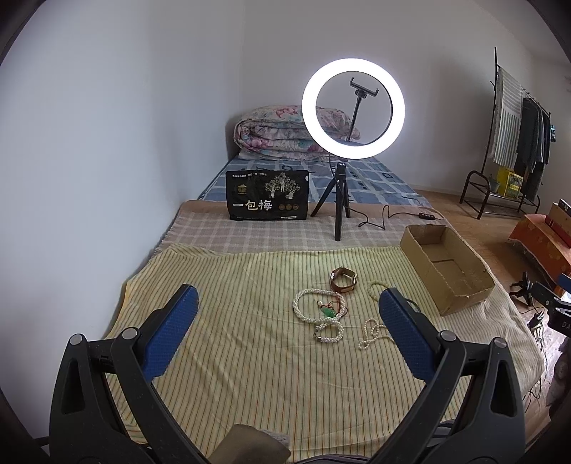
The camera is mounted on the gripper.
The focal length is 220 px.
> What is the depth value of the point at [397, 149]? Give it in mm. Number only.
1688
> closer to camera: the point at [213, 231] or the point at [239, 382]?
point at [239, 382]
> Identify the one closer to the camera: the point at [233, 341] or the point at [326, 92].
point at [233, 341]
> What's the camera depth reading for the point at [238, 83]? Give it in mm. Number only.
1285
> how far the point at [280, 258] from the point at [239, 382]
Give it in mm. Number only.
290
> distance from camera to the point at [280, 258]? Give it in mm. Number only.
497
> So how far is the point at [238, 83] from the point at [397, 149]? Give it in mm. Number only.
1414
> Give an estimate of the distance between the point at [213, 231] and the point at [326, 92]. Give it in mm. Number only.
1468
